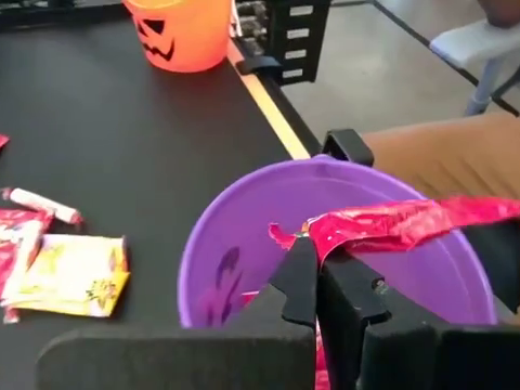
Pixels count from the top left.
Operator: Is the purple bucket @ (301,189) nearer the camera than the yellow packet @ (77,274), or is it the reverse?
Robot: the purple bucket
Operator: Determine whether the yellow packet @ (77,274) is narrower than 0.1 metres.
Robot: yes
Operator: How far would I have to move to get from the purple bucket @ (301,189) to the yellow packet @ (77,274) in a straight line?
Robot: ~17.7 centimetres
